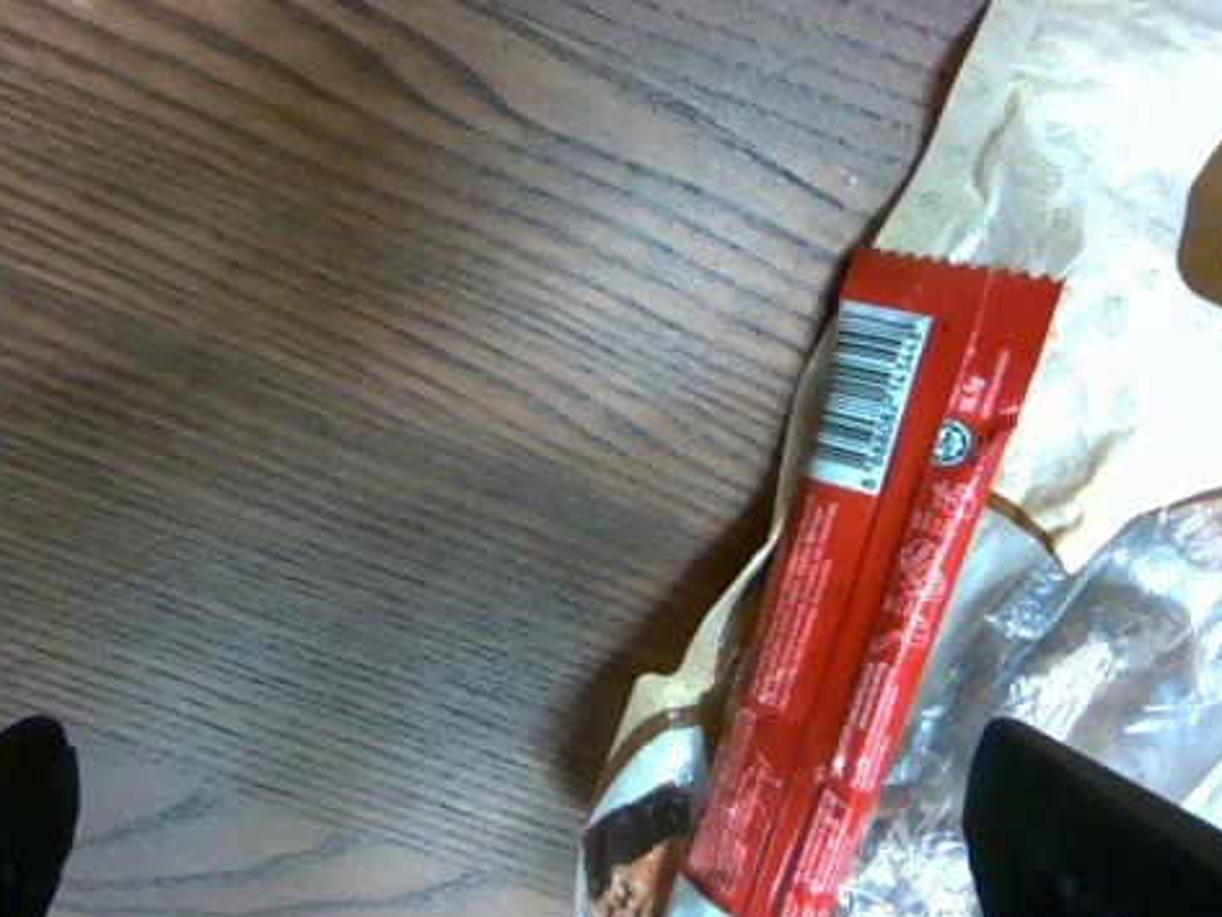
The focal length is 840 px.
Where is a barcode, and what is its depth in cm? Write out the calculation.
Position in the image: (878, 332)
Endpoints: (843, 485), (887, 309)
Apparent span = sqrt((887 - 843)^2 + (485 - 309)^2) = 181 px
Physical span ≈ 3.2 cm
Depth = focal length * physical span / apparent span = 840 * 3.2 / 181 = 14.9 cm
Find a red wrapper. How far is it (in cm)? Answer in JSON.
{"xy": [941, 327], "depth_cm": 14.4}
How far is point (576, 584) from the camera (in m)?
0.17
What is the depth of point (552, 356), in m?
0.16
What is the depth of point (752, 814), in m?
0.16
